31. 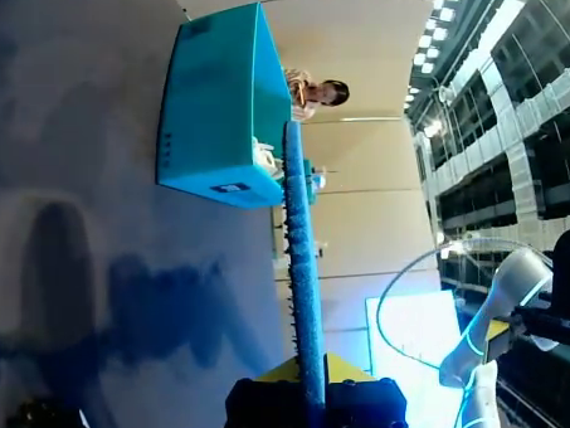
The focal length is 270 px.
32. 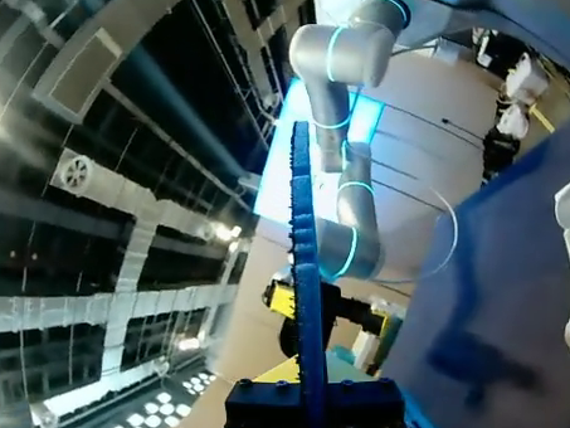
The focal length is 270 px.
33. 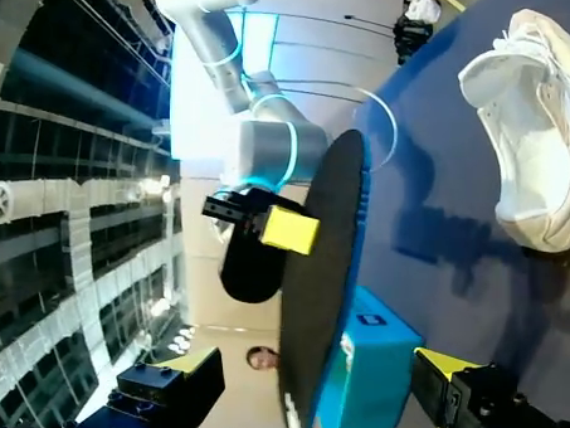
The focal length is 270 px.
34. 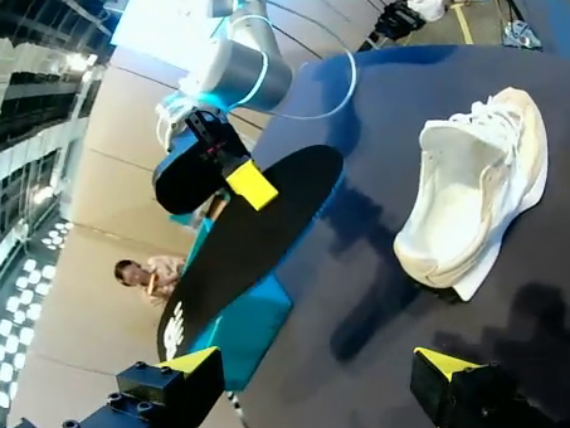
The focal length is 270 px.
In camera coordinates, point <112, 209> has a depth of 2.27 m.
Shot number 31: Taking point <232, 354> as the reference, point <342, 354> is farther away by 1.38 m.
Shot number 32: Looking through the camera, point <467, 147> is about 1.99 m away.
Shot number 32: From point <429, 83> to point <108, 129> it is 4.65 m.
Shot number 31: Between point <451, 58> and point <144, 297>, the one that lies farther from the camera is point <451, 58>.
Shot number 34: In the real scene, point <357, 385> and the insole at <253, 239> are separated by 0.30 m, point to point.
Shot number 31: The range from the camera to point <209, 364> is 0.40 m.
